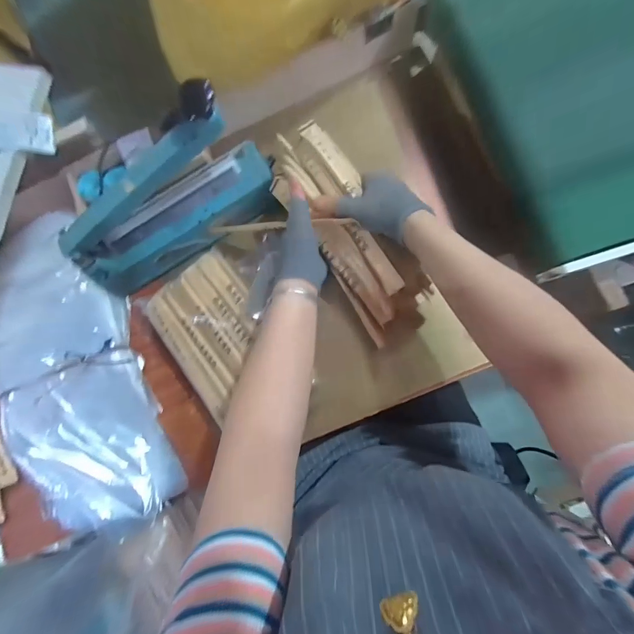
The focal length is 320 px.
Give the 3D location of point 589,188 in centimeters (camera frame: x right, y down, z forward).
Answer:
(74.5, -35.1, 88.2)

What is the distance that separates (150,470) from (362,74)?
27.50 inches

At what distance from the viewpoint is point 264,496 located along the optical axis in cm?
28.6

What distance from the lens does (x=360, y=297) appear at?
446 mm

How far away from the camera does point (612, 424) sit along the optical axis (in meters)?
0.24

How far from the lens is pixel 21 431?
17.47 inches

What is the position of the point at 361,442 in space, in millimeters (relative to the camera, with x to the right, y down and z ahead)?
(66, 189, 484)

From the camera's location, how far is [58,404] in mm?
448

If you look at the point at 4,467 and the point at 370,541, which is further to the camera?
the point at 4,467

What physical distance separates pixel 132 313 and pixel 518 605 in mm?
552

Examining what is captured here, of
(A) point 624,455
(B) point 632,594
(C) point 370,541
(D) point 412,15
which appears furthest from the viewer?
(D) point 412,15

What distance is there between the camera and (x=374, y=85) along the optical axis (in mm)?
533

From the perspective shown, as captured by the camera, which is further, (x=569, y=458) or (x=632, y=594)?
(x=569, y=458)

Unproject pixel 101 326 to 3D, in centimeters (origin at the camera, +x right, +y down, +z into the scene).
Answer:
(-32.2, 1.5, 48.3)

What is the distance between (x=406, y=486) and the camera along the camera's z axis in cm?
27.6

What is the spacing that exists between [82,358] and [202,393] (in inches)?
7.03

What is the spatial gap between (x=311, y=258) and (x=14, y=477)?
557 mm

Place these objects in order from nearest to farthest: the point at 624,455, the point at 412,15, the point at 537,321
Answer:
1. the point at 624,455
2. the point at 537,321
3. the point at 412,15

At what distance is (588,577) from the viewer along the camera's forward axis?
16.5 cm

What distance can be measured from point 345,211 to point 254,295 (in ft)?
0.54

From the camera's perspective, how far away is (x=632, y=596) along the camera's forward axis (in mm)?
153

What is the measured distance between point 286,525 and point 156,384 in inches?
12.81
